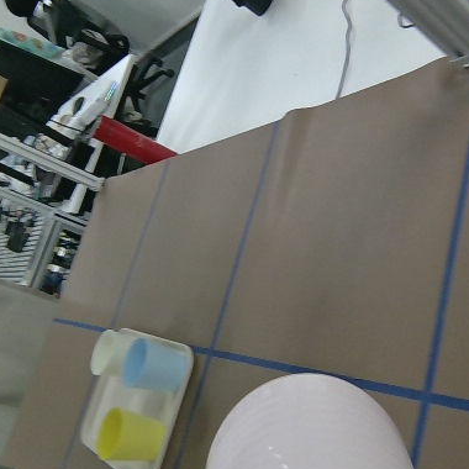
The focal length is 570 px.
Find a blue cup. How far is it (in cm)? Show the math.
Location: (154, 367)
Opposite edges: (124, 358), (185, 375)
Span in the image = sqrt((185 - 124)**2 + (375 - 358)**2) = 63 px
Physical span ~ 9.8 cm
Distance from the camera = focal length * physical span / span in the image = 570 * 9.8 / 63 = 88.7 cm
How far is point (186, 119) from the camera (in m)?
1.560
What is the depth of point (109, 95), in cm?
227.8
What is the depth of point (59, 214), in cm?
210.6
